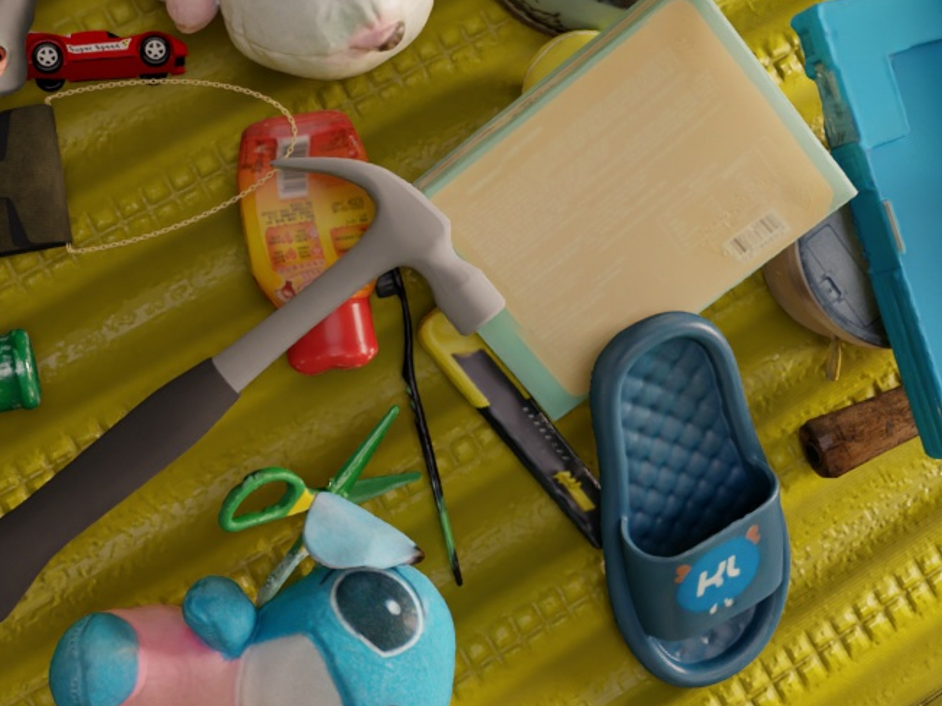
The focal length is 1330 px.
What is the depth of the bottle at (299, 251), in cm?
69.2
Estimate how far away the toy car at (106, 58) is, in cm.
69.2
